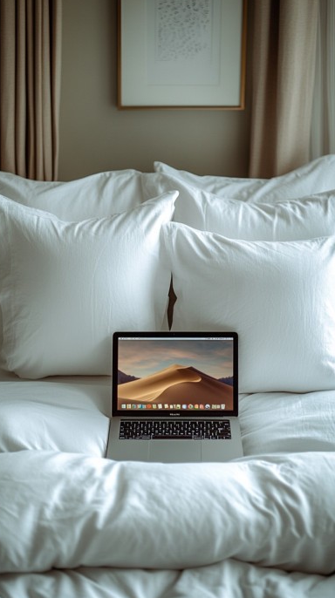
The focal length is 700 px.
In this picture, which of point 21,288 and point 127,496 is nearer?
point 127,496

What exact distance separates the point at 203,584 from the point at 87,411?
739 mm

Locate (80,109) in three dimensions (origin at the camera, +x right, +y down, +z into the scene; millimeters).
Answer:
(-322, -703, 2599)

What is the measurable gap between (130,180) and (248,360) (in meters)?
0.81

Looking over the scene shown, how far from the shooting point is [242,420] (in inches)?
73.0

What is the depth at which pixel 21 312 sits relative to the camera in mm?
1983

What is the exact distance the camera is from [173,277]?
6.85ft

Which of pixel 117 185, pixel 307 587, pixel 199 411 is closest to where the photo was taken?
pixel 307 587

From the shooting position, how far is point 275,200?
2317mm

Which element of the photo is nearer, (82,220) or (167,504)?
(167,504)

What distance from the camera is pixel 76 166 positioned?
264 cm

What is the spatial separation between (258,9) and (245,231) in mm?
859

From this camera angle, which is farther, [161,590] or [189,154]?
[189,154]

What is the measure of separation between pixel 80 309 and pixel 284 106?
1.09 metres

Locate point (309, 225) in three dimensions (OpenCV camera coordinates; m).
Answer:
(0.43, -0.22, 2.11)

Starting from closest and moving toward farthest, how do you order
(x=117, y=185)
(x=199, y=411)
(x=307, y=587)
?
(x=307, y=587) < (x=199, y=411) < (x=117, y=185)

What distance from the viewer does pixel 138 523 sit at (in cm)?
123

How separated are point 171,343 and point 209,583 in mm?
822

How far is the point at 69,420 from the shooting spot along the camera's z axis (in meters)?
1.76

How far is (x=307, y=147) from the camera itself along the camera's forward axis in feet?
8.29

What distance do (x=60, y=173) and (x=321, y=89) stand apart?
1.01m

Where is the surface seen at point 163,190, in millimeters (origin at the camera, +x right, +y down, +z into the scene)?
(-13, -353, 2277)

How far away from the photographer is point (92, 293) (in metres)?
1.95
